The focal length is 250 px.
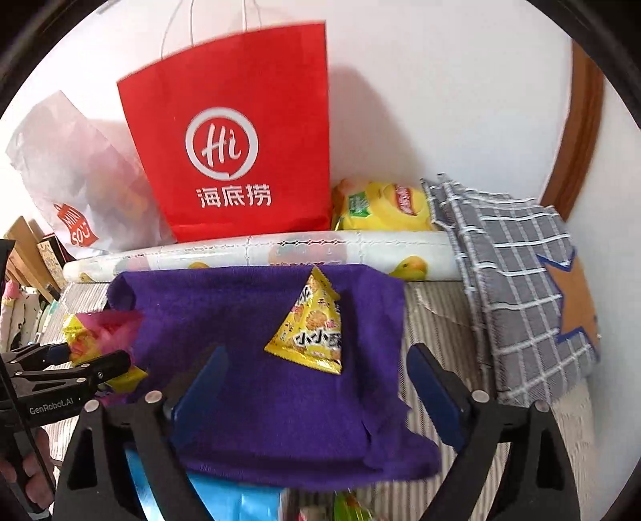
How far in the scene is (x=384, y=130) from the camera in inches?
11.91

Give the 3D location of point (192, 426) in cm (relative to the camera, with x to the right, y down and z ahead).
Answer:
(-4.4, 5.2, 6.7)

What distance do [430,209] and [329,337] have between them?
0.243m

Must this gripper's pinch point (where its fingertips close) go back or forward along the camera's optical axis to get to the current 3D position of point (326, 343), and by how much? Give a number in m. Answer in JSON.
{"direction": "forward", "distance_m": 0.077}

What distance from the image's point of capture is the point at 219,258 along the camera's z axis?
10.34 inches

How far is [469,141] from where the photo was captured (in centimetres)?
29.4

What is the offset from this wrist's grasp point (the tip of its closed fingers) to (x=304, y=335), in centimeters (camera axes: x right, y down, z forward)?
(-1.2, 1.2, 7.9)

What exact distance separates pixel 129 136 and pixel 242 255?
303 millimetres

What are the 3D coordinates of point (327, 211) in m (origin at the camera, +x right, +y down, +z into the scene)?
(0.012, -0.078, 0.278)

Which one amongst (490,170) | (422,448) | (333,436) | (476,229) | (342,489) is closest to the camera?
(342,489)

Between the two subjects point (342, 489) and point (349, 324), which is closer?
point (342, 489)

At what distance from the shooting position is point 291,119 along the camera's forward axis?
19.1 centimetres

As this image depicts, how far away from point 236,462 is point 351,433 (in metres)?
0.099

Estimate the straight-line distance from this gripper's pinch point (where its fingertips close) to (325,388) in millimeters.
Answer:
97

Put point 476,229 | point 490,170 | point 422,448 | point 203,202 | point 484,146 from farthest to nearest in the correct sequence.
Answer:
point 490,170
point 484,146
point 203,202
point 476,229
point 422,448

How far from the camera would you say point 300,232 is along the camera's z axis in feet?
0.907

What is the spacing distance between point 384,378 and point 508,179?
1.407 ft

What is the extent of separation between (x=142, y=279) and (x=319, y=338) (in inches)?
9.63

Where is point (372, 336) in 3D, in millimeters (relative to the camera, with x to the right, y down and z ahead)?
(50, 52, 214)

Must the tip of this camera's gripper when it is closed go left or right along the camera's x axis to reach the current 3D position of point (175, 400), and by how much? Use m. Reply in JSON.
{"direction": "left", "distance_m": 0.048}

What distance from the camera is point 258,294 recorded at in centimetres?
27.0

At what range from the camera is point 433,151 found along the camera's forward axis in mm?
319

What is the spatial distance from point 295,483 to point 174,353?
184 mm

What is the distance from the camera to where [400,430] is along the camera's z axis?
0.154 metres

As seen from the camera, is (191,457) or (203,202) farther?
(203,202)

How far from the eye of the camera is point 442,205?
29.6 centimetres

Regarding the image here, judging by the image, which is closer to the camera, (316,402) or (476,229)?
(316,402)
